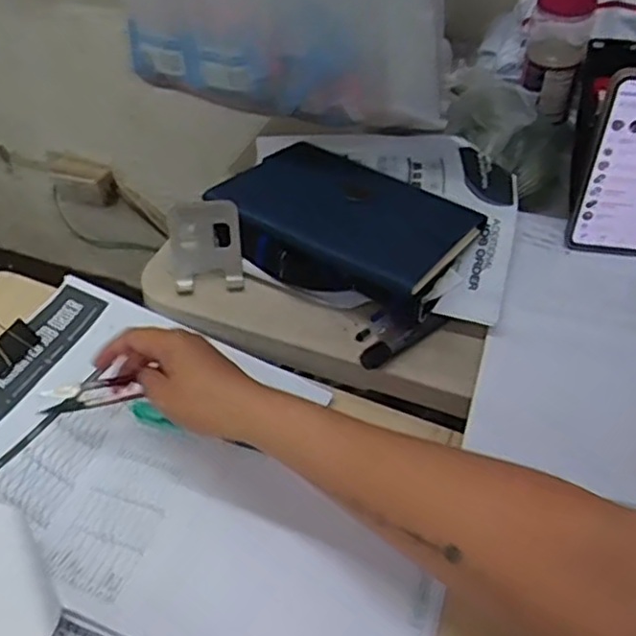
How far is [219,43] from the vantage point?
0.617 m

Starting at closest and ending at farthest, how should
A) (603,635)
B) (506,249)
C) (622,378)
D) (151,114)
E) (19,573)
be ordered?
(603,635) < (19,573) < (622,378) < (506,249) < (151,114)

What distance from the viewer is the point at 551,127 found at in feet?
2.386

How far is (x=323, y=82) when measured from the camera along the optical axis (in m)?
0.609

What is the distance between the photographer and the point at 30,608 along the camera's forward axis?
0.429 meters

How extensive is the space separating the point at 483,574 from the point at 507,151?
44.4 centimetres

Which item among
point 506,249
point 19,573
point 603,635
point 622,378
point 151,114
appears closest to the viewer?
point 603,635

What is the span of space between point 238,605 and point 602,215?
18.05 inches

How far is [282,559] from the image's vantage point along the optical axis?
48.8cm

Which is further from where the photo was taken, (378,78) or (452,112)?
(452,112)

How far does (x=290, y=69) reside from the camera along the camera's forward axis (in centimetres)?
60.9

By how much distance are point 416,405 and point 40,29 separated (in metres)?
1.057

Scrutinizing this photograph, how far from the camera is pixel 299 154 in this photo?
0.699m

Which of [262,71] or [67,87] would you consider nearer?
[262,71]

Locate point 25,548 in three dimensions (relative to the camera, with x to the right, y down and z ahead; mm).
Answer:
(-194, 153, 451)

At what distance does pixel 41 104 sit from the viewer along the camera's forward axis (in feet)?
4.512

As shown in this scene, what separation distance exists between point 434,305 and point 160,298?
242 millimetres

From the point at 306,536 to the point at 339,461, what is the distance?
0.100 metres

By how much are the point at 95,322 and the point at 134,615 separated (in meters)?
0.274

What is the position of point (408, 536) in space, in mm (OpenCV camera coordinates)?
(53, 130, 407)

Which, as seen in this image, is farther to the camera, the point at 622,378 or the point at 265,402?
the point at 622,378

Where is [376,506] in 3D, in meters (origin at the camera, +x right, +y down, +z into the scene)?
(0.035, 0.114, 0.415)

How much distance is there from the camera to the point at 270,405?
0.453 metres
